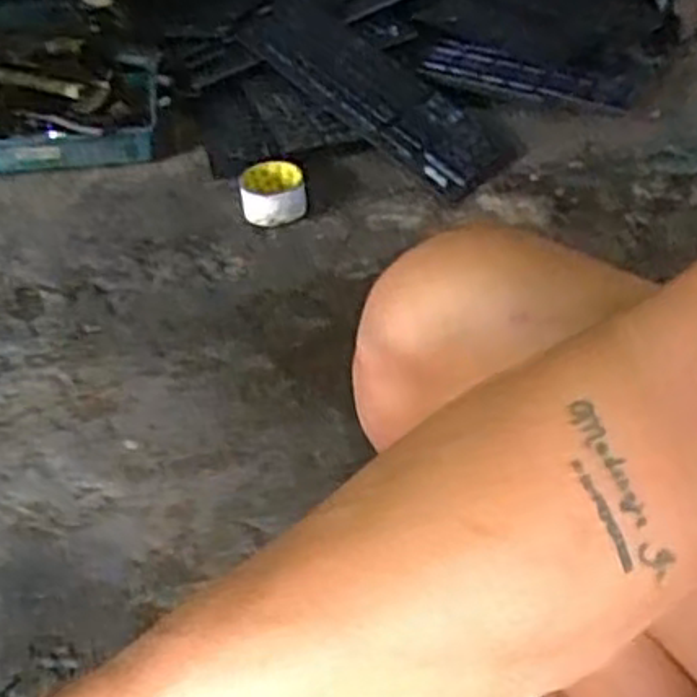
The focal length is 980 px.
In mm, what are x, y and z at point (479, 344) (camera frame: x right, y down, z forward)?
(53, -2, 395)

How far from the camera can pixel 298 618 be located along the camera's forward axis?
0.288 metres

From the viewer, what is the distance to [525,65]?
4.662ft

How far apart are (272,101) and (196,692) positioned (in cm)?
116.6

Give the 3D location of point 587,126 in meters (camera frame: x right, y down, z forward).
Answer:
(0.330, -0.308, 1.344)

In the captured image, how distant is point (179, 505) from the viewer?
0.903 meters

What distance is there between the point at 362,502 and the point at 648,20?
1.360 metres

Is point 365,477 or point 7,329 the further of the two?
point 7,329

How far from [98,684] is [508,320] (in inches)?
8.19

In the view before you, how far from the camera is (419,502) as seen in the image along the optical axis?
29.8cm

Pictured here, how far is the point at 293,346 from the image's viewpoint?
1.071m

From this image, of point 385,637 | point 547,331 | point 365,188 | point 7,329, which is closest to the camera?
point 385,637

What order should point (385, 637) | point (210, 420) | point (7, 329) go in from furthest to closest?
point (7, 329) > point (210, 420) > point (385, 637)

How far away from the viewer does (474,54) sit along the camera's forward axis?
143.9cm

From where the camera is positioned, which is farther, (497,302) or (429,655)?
(497,302)

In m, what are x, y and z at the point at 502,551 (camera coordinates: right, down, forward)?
(0.045, 0.059, 0.291)

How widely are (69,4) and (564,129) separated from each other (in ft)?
2.660

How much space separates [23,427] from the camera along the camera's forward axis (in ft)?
3.247

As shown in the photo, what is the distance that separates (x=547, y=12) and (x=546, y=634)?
4.436 feet

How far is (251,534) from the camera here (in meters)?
0.886

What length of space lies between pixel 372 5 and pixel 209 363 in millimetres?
719

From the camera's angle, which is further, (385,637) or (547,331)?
(547,331)

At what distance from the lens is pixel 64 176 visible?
130.4cm
